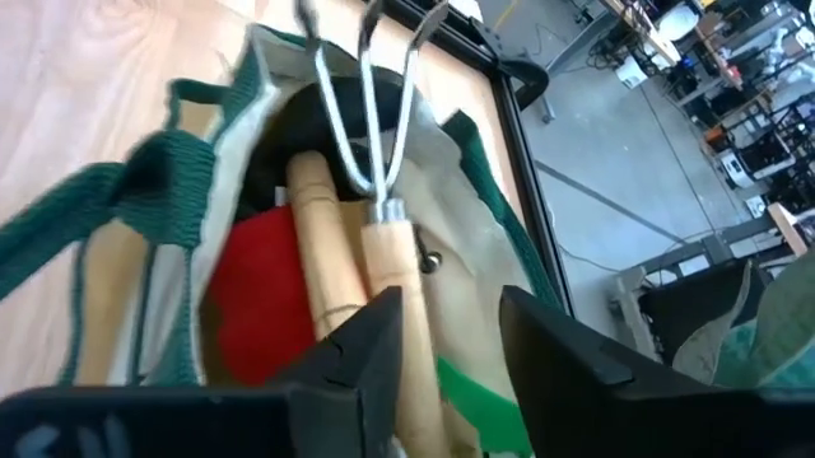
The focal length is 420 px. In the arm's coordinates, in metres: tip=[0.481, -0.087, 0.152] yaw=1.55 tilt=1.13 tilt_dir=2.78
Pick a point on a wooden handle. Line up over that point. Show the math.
Wooden handle: pixel (335, 286)
Where the gripper would land: (414, 324)
Error right in the image ~ -0.021 m
Error up in the image ~ 0.010 m
Image right, in the arm's axes = (cos(yaw), sin(yaw)) = (cos(1.55), sin(1.55)) = (0.021, 1.000)
Image up, in the arm's axes = (-sin(yaw), cos(yaw)) = (-1.000, 0.021)
Move = error right * image right + error up * image up = -0.021 * (0.021, 1.000) + 0.010 * (-1.000, 0.021) = (-0.010, -0.021) m
Target = tip + move = (0.481, -0.087) + (-0.010, -0.021) = (0.471, -0.108) m
Distance to move = sqrt((-0.010)**2 + (-0.021)**2) = 0.023 m
Lined up already (within 0.02 m)? 0.023 >= 0.02, so no
